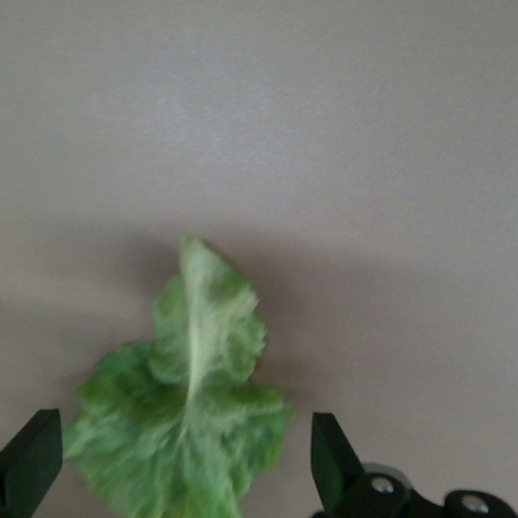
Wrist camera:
(1) Relative to the TCP, is the leaf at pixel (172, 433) off to the right? Reply YES or NO.
Solution: NO.
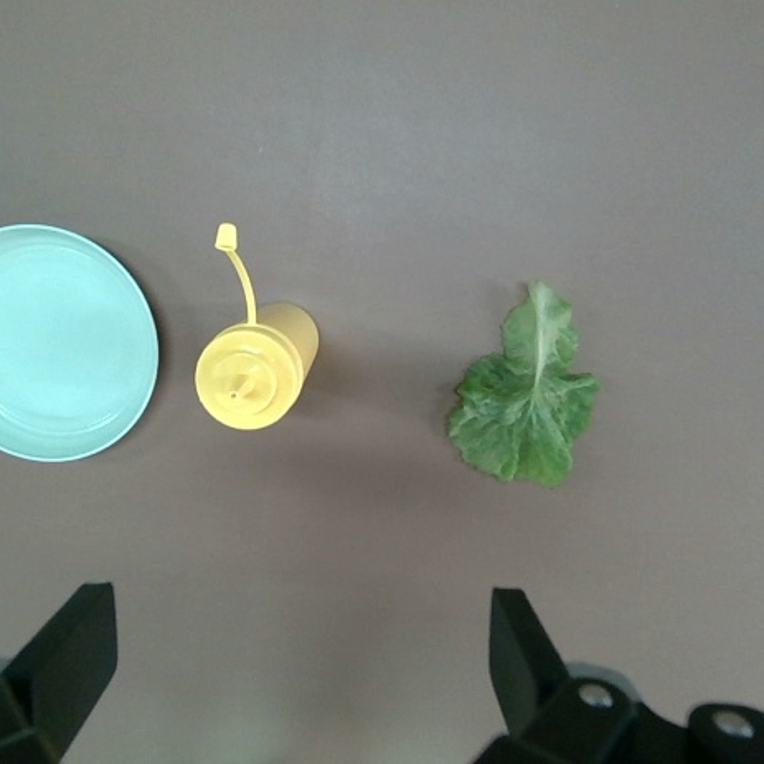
(2) Relative to the TCP, is the green lettuce leaf off to the right? Reply YES or NO.
Solution: YES.
